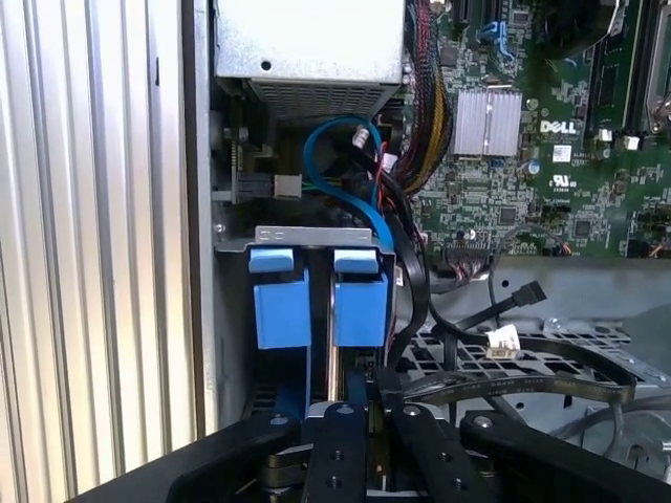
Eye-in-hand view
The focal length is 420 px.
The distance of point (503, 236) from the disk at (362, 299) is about 18.0 cm.
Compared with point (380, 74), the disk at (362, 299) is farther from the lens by 2.2 cm.
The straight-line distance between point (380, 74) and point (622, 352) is 26.6 cm.
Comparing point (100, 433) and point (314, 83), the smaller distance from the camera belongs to point (314, 83).
